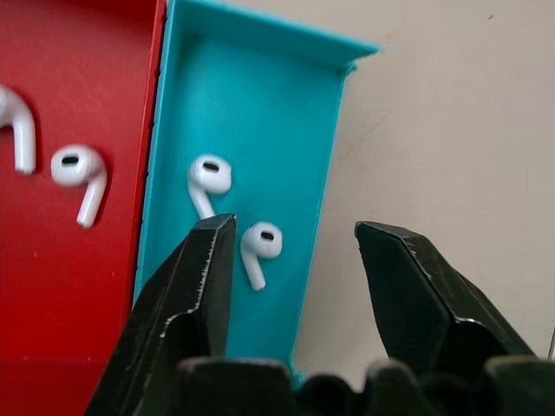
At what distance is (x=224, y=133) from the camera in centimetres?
13.6

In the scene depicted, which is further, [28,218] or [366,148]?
[366,148]

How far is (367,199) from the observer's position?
0.155 metres

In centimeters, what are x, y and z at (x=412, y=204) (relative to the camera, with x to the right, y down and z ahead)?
(6.5, -0.1, 16.0)

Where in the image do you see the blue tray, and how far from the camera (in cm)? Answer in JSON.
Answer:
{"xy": [247, 105], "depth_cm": 13.6}

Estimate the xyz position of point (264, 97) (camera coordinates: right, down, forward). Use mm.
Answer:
(-3, -44, 137)

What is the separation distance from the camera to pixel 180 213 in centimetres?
13.8

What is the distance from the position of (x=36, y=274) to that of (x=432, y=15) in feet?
0.638

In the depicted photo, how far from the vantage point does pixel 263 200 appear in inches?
5.69

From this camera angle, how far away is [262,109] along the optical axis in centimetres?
13.8

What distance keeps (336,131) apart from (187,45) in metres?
0.068

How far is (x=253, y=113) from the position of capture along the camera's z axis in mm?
137

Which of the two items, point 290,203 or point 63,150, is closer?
point 63,150

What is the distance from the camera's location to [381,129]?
0.495ft

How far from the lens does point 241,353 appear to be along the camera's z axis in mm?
152

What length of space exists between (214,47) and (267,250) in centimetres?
8.2

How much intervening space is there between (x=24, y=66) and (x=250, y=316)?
128mm
